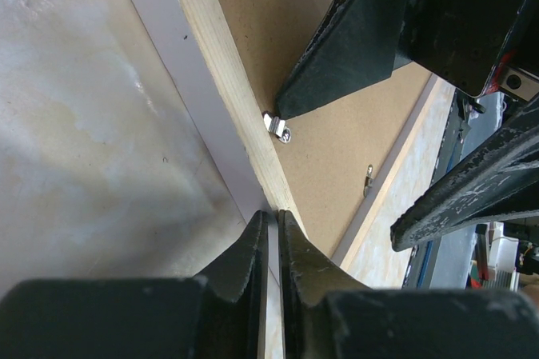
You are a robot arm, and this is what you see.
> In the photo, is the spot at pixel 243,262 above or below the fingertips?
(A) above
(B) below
B
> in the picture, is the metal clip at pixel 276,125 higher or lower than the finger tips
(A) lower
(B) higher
B
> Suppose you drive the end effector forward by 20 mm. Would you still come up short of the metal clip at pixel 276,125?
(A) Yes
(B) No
A
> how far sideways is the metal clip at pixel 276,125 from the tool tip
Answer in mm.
Right: 1 mm.
